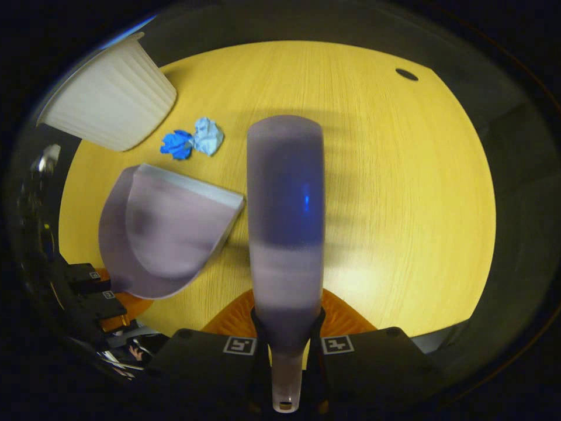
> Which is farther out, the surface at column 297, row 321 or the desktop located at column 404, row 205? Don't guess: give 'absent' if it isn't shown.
The desktop located at column 404, row 205, it's more distant.
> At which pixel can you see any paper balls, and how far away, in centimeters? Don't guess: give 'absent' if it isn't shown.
column 179, row 145, 20 cm
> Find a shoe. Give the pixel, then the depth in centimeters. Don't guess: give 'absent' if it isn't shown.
absent
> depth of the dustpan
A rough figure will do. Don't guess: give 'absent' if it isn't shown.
Roughly 21 cm.
